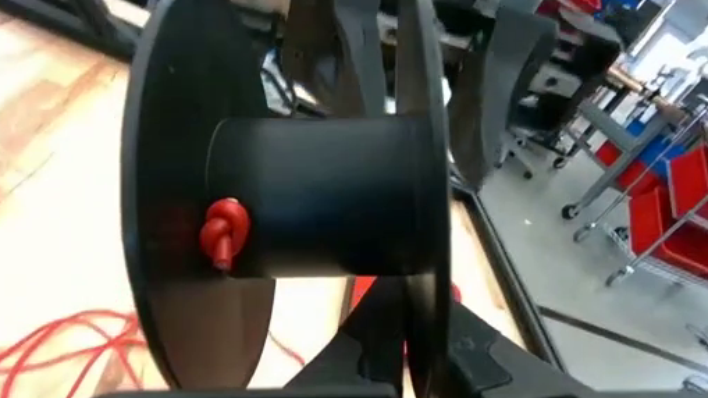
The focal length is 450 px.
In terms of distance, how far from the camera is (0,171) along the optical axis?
32.1 cm

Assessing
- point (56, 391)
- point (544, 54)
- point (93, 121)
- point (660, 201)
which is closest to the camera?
point (544, 54)

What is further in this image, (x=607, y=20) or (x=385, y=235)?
(x=607, y=20)

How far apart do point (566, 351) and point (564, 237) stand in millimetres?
1250

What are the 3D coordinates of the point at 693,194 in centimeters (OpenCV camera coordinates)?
(193.1, -2.7, 250.2)

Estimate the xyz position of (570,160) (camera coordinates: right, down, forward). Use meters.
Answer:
(2.092, -0.366, 4.299)

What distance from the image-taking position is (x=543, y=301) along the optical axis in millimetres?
2190

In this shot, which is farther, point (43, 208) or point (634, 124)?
point (634, 124)

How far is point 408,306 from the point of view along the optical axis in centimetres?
8.5

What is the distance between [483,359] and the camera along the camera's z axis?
0.064 metres

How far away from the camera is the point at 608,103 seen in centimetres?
355.7

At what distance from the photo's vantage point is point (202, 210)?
3.36 inches

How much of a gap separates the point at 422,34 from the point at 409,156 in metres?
0.023

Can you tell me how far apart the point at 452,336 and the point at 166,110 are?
6.0 cm

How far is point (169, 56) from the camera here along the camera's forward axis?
0.255 feet

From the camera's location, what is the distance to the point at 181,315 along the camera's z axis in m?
0.077

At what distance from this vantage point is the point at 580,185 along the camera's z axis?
4.106 metres

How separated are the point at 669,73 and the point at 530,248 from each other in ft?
4.865

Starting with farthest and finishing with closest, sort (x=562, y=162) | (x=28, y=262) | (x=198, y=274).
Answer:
(x=562, y=162), (x=28, y=262), (x=198, y=274)

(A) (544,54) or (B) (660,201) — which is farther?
(B) (660,201)

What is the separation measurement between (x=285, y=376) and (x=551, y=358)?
0.877 ft

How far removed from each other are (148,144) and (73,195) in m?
0.318

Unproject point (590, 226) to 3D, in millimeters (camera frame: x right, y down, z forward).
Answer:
(1664, 193, 3116)
